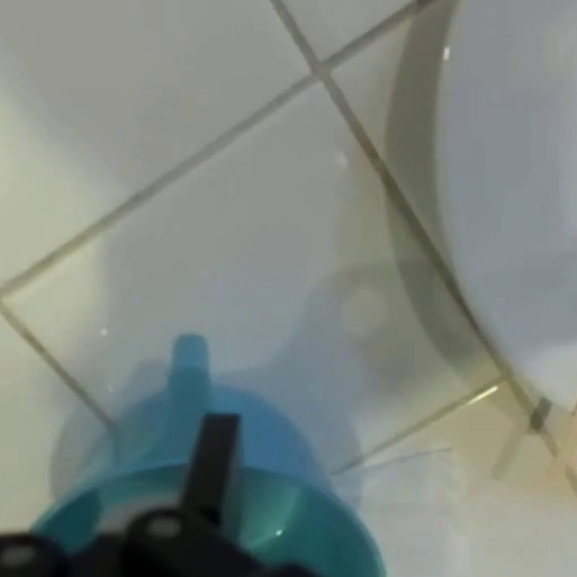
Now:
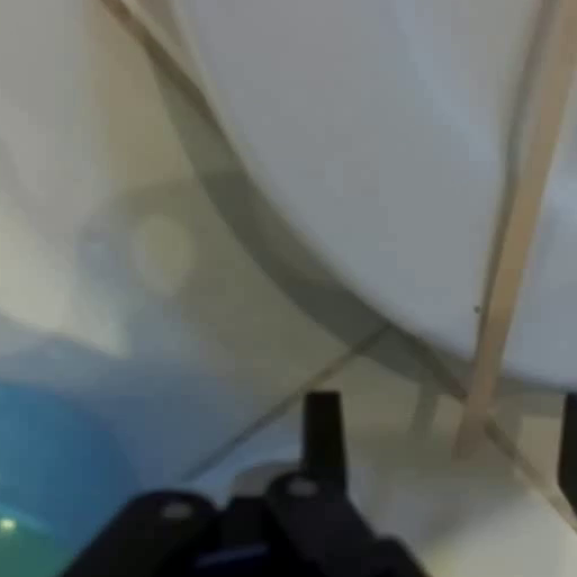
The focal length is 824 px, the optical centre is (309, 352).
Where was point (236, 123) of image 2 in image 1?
[457, 246]
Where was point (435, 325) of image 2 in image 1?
[553, 385]
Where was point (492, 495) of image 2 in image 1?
[549, 502]
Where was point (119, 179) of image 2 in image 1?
[345, 261]
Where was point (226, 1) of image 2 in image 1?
[467, 172]
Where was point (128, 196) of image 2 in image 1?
[348, 273]
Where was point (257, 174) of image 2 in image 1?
[462, 279]
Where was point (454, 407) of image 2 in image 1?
[536, 437]
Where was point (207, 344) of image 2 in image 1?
[376, 378]
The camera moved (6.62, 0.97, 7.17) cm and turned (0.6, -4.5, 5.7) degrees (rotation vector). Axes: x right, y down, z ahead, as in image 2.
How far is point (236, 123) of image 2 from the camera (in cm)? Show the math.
Match in image 1: (457, 246)
Lens distortion: small
With the camera's turn undone = (457, 246) rotated by (-0.6, 4.5, -5.7) degrees = (513, 235)
Parallax in x = 513 − 236 = 277 px
Pixels from centre = 513 − 309 = 204 px
Depth = (focal length × move right − pixels from centre × move ahead) / parallax = (824 × 6.62 − 204 × 7.17) / 277 = (5454.88 − 1462.68) / 277 = 3992.2 / 277 = 14.4 cm
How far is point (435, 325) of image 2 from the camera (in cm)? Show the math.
Match in image 1: (553, 385)
Lens distortion: small
With the camera's turn undone = (553, 385) rotated by (-0.6, 4.5, -5.7) degrees = (628, 366)
Parallax in x = 628 − 435 = 193 px
Pixels from centre = 628 − 309 = 319 px
Depth = (focal length × move right − pixels from centre × move ahead) / parallax = (824 × 6.62 − 319 × 7.17) / 193 = (5454.88 − 2287.23) / 193 = 3167.65 / 193 = 16.4 cm
